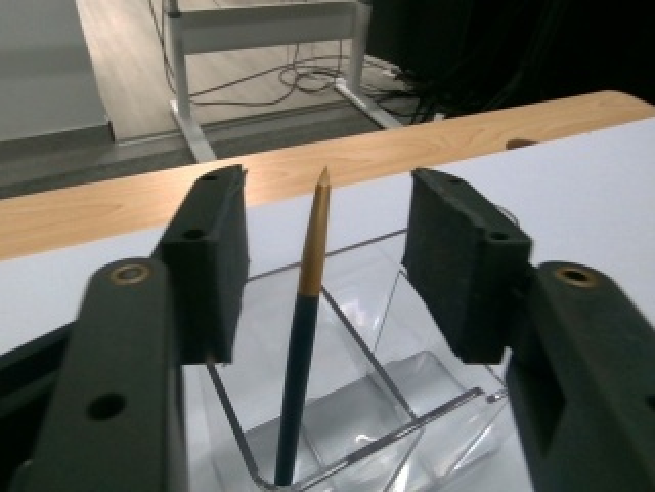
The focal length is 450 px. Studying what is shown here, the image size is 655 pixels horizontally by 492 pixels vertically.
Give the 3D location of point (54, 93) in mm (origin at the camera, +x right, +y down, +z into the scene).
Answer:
(-884, -494, 1380)

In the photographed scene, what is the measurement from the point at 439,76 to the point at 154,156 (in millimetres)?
1146

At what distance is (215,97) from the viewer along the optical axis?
1.90m

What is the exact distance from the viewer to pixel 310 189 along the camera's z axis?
38.5 cm

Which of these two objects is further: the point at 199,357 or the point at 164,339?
the point at 199,357

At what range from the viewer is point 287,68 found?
7.244ft

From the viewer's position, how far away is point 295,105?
1929mm

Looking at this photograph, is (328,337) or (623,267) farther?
(623,267)

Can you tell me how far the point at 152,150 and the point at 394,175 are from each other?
138.9 cm

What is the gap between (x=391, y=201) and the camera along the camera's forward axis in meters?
0.35

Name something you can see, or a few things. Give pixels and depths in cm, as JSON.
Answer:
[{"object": "pencil", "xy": [303, 329], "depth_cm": 14.1}]

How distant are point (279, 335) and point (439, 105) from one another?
1.89 m

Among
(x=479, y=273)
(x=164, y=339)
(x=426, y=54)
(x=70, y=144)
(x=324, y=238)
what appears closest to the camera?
(x=164, y=339)

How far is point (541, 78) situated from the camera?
138.0 centimetres

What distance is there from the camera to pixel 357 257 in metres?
0.16

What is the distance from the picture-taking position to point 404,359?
8.87 inches

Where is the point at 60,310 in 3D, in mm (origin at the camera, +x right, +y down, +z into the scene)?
(-150, 36, 240)

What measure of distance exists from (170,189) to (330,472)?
1.035ft
